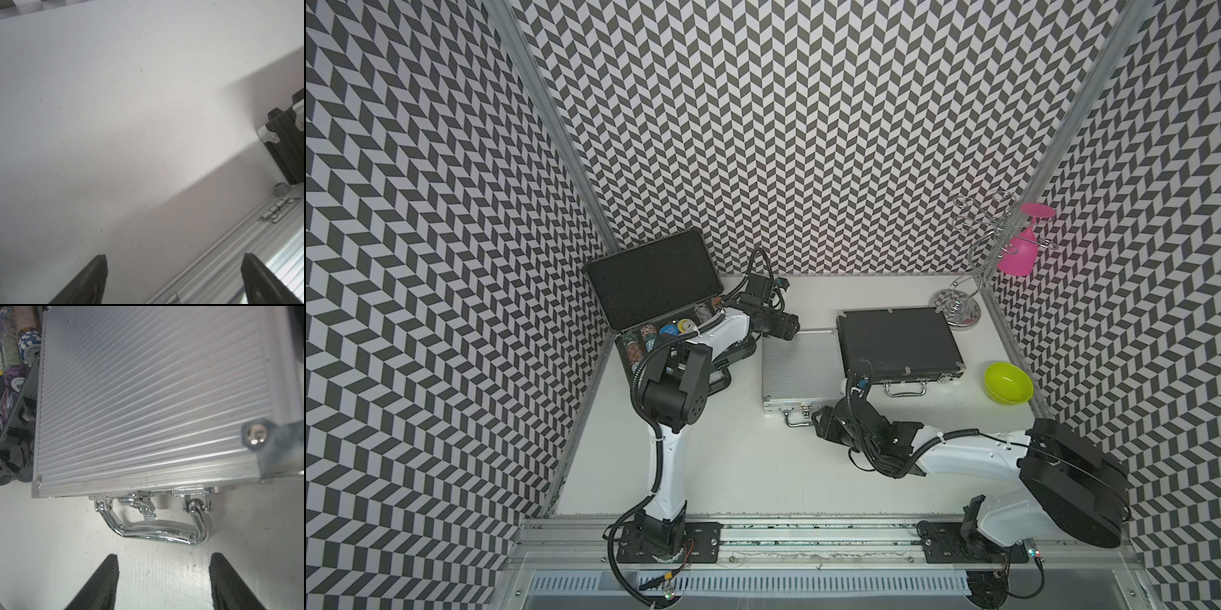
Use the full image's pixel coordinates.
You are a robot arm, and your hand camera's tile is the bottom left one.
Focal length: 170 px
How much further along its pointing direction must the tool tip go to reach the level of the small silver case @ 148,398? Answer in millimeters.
I'd say 39 mm.
